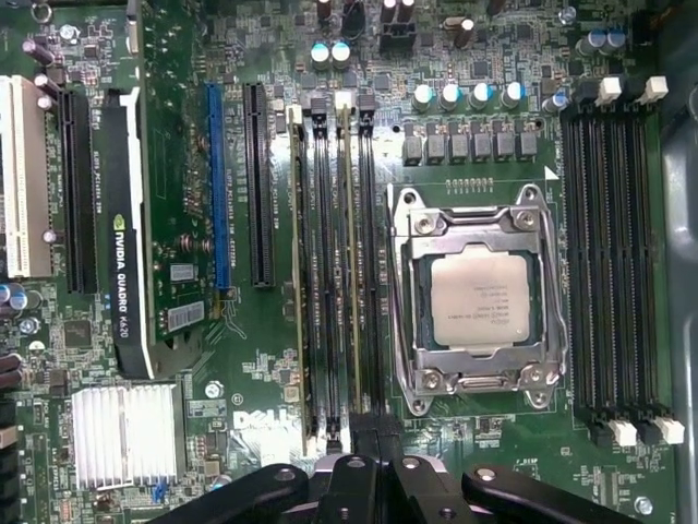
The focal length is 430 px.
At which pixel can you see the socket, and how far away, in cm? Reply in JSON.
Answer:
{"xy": [480, 295], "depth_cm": 19.0}

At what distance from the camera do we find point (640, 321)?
0.195 m

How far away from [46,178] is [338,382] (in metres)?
0.161

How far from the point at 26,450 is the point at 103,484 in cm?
4.1

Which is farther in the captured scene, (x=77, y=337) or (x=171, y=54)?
(x=77, y=337)

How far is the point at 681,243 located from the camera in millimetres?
194

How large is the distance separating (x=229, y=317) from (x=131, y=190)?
0.275 ft

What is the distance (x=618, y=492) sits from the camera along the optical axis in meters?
0.198

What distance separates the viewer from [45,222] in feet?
0.626

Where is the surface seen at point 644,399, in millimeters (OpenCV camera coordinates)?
(134, 59, 193)

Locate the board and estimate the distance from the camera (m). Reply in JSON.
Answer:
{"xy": [272, 437], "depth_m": 0.196}

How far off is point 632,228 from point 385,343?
0.126 m

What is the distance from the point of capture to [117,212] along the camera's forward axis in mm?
127

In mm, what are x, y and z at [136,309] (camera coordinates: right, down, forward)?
(-62, 12, 127)

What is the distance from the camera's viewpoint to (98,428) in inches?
7.27

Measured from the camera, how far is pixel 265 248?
0.192m

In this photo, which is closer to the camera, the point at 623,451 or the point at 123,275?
the point at 123,275

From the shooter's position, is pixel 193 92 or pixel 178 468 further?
pixel 178 468

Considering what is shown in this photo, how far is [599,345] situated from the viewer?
0.195m

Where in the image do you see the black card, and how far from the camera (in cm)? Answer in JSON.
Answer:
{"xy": [121, 217], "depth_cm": 12.7}
